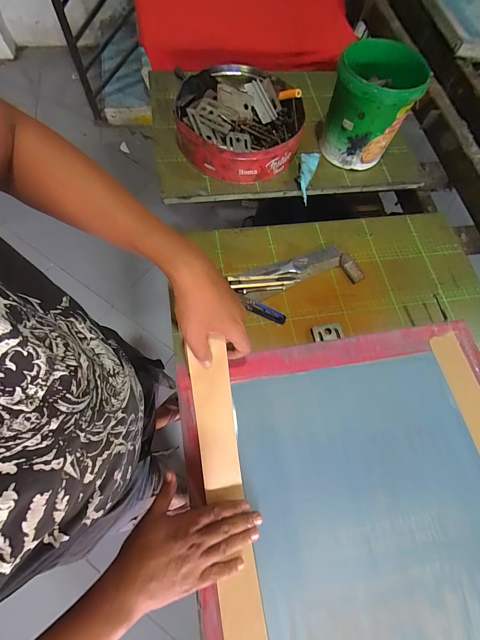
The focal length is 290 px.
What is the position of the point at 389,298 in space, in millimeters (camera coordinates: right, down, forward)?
(275, -39, 531)

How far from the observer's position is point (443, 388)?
0.432 meters

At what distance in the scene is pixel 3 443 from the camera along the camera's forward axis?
202mm

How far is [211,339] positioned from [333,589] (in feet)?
1.080

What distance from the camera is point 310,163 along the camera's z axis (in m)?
0.607

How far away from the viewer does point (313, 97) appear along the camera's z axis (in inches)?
28.49

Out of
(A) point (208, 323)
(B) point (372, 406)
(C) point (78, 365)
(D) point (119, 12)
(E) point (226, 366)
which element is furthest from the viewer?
(D) point (119, 12)

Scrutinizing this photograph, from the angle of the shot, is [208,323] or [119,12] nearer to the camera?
[208,323]

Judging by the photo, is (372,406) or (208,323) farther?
(372,406)

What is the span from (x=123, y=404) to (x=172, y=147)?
0.540m

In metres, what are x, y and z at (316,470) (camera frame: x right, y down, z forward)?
(0.103, 0.204, 0.390)

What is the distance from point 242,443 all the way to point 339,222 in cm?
46.1

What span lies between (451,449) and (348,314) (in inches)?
9.55

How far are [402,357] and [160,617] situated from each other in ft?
5.209

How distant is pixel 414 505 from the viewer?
374 mm

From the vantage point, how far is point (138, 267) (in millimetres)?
1394

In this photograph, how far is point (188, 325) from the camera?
312mm

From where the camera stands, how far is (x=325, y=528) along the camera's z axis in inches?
14.42

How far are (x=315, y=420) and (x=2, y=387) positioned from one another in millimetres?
357

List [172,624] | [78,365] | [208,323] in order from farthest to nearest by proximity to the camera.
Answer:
1. [172,624]
2. [208,323]
3. [78,365]

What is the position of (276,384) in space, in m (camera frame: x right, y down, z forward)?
(0.053, 0.094, 0.423)

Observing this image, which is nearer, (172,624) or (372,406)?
(372,406)

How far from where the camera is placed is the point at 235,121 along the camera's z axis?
1.896ft
